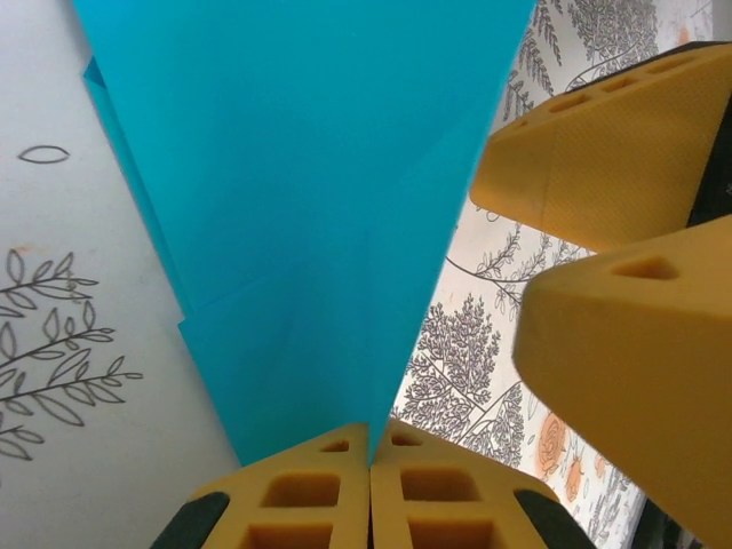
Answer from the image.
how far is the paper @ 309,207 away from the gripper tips 2.0 inches
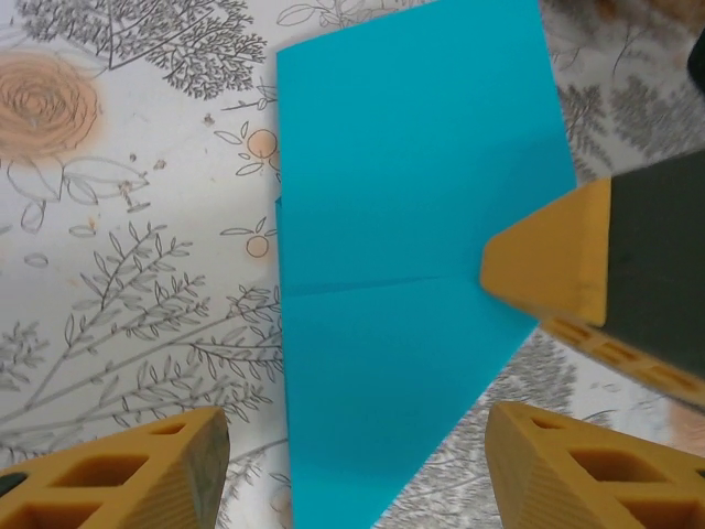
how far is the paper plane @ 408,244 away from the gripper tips 2.6 inches
